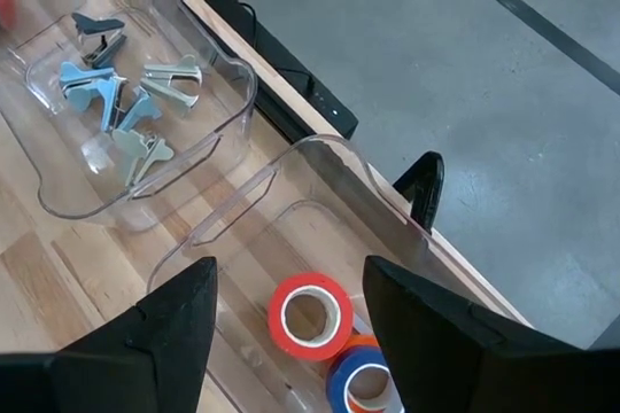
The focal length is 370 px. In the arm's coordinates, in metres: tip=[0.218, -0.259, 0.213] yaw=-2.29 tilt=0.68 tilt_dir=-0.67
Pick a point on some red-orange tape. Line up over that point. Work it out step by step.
Red-orange tape: at (310, 316)
Spot straight below the gripper: (283, 305)
Offset right in the image ≈ 0.024 m
Offset up in the image ≈ -0.006 m
Image right, in the arm's axes = (cos(yaw), sin(yaw)) = (cos(-2.29), sin(-2.29)) = (-0.659, -0.752)
Image up, in the arm's axes = (-sin(yaw), cos(yaw)) = (0.752, -0.659)
Move = offset right * image right + offset up * image up = 0.024 * (-0.659, -0.752) + (-0.006) * (0.752, -0.659) = (-0.020, -0.014) m
New position = tip + move = (0.218, -0.259) + (-0.020, -0.014) = (0.198, -0.273) m
Distance to move = sqrt((-0.020)^2 + (-0.014)^2) = 0.024 m
Lined up before the move (within 0.02 m)? 0.024 >= 0.02, so no
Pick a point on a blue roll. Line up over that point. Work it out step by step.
Blue roll: at (366, 388)
Spot straight below the gripper: (283, 305)
Offset right in the image ≈ 0.065 m
Offset up in the image ≈ -0.060 m
Image right, in the arm's axes = (cos(yaw), sin(yaw)) = (cos(-2.29), sin(-2.29)) = (-0.659, -0.752)
Image up, in the arm's axes = (-sin(yaw), cos(yaw)) = (0.752, -0.659)
Move = offset right * image right + offset up * image up = 0.065 * (-0.659, -0.752) + (-0.060) * (0.752, -0.659) = (-0.088, -0.009) m
New position = tip + move = (0.218, -0.259) + (-0.088, -0.009) = (0.130, -0.268) m
Distance to move = sqrt((-0.088)^2 + (-0.009)^2) = 0.088 m
Lined up before the move (within 0.02 m)? 0.088 >= 0.02, so no
